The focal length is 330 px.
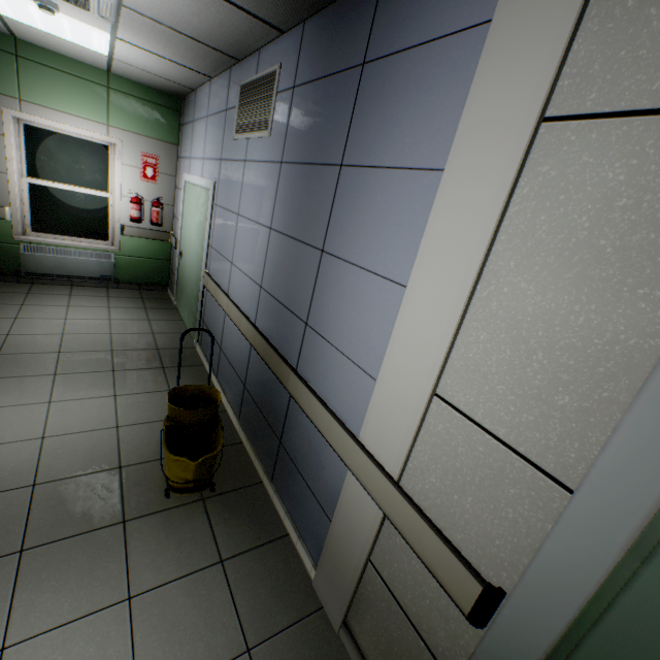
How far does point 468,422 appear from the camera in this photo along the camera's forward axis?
124 centimetres

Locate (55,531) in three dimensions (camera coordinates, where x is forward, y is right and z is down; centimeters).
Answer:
(203, -169, 124)

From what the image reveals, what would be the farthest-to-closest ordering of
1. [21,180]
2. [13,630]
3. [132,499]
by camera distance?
[21,180], [132,499], [13,630]

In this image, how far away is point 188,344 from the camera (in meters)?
4.64

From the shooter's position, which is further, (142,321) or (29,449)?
(142,321)

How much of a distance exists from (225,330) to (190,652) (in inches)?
101

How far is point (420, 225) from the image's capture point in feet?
4.64

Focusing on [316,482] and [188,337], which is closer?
[316,482]

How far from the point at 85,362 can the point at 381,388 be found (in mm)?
3669

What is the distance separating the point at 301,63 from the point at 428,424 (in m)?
2.43

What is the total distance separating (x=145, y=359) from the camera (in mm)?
4047

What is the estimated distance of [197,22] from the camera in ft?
8.39

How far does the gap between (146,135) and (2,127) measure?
1.77 meters

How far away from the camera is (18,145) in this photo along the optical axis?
185 inches

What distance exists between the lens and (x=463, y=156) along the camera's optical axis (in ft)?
3.99

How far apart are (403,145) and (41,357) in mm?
4226

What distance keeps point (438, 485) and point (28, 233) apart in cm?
675

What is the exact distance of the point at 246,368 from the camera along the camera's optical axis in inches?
121

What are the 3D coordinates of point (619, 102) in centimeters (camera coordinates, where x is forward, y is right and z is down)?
(88, 77, -60)

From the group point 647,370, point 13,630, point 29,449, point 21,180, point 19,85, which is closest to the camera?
point 647,370

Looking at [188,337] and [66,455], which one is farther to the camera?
[188,337]

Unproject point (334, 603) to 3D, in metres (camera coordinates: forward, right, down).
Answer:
(1.90, 0.03, 1.57)

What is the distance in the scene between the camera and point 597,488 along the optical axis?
2.95 feet
